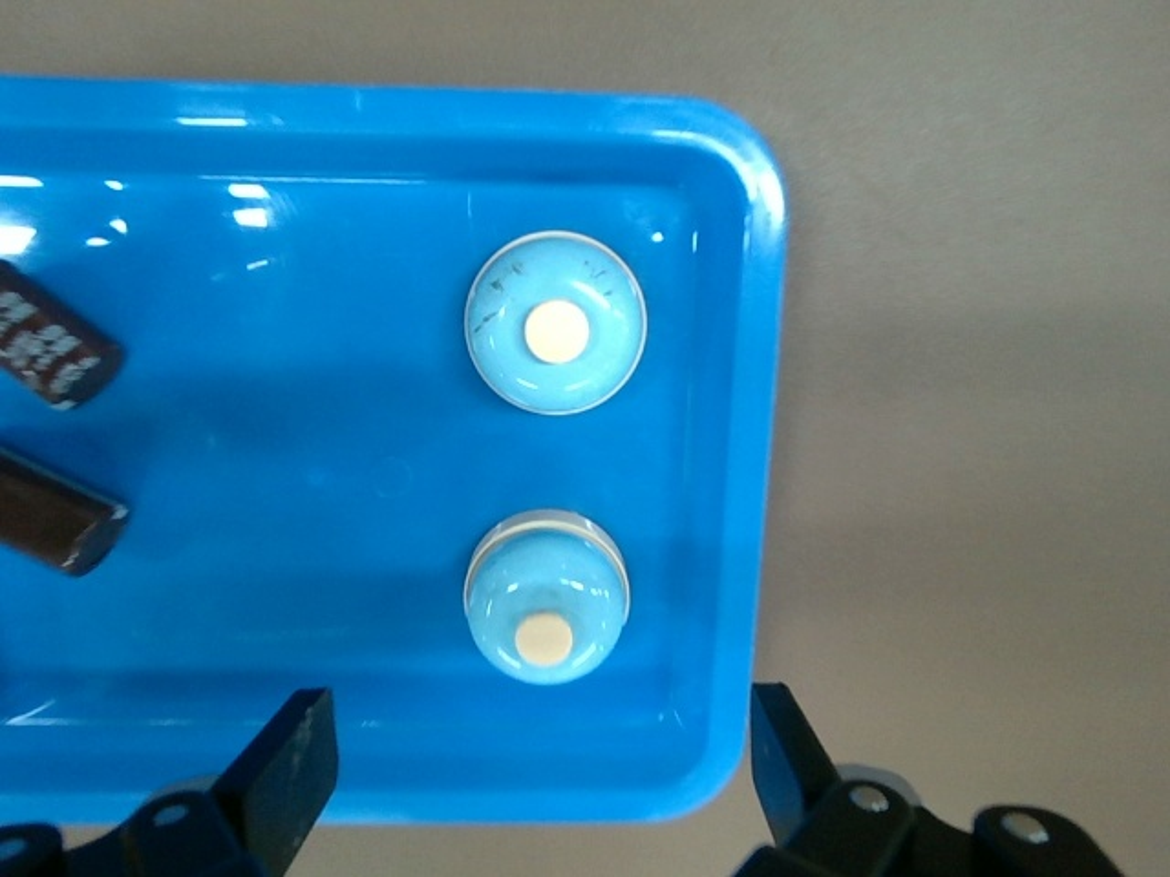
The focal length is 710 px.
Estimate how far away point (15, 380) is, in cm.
25.5
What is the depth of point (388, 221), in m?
0.252
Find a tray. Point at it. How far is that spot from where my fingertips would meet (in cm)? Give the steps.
Where the fingertips would meet: at (542, 698), depth ≈ 16.4 cm
Tray: at (278, 245), depth ≈ 25.2 cm
Ahead = object depth - fingertip depth = 25.2 - 16.4 = 8.8 cm
Right of the fingertips ≈ -10.0 cm
Down from the fingertips ≈ -13.0 cm
Total distance = sqrt(ahead^2 + right^2 + down^2) = sqrt(8.8^2 + (-10.0)^2 + (-13.0)^2) = 18.6 cm
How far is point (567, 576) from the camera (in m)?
0.247
